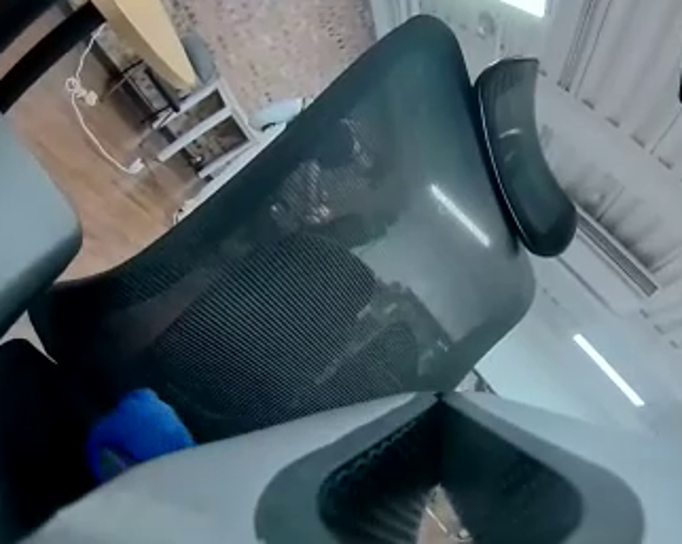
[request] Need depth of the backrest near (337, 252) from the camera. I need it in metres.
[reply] 0.31 m.
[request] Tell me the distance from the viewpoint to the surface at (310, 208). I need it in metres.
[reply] 0.28 m.
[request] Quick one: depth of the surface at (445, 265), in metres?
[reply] 0.39 m.
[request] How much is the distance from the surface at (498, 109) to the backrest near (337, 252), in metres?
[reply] 0.28 m.
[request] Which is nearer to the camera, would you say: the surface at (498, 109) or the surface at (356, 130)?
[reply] The surface at (356, 130).
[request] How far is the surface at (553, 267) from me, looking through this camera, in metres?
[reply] 2.80 m.
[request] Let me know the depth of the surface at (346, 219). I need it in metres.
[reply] 0.30 m.
